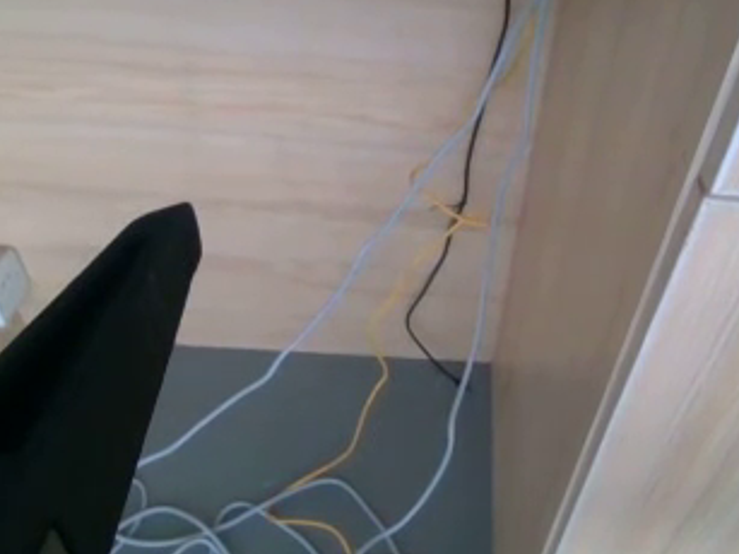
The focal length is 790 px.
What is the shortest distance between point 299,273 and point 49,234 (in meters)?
0.362

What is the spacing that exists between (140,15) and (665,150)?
686 mm

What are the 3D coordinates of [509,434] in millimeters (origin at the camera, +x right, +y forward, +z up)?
(186, 1035, -205)

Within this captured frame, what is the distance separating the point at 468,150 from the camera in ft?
3.323

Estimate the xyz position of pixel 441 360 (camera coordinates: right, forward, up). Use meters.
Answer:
(0.126, 1.324, -0.138)

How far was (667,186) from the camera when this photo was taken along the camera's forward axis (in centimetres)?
44.8

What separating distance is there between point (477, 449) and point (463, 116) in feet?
1.718

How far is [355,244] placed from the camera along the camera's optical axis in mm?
1162

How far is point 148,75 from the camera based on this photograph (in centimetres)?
99.8

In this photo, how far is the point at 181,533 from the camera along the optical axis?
1.186m

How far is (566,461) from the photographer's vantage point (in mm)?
667

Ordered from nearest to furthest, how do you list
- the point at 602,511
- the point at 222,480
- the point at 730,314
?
the point at 730,314 → the point at 602,511 → the point at 222,480

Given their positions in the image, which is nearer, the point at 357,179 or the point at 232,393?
the point at 357,179

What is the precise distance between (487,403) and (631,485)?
0.669m

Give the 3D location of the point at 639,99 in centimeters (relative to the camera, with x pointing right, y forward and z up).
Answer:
(18.1, 51.8, 11.7)

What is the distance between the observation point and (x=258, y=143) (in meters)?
1.053

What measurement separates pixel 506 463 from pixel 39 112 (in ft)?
2.438

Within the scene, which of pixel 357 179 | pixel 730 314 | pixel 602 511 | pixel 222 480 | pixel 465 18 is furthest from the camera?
pixel 222 480

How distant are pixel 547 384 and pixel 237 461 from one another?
0.614m

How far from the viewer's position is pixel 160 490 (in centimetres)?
123.0

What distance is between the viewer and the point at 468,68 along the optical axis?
930mm

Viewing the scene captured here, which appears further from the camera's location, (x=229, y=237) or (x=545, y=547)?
(x=229, y=237)

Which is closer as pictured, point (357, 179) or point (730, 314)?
point (730, 314)
